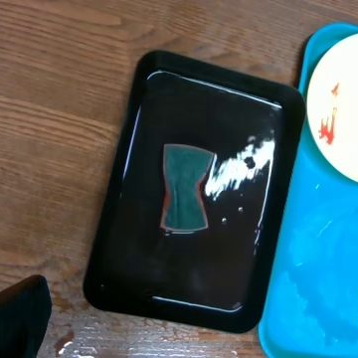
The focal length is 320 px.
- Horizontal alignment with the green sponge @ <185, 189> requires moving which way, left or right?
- Left.
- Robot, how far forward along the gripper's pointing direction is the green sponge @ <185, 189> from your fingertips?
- 25.6 cm.
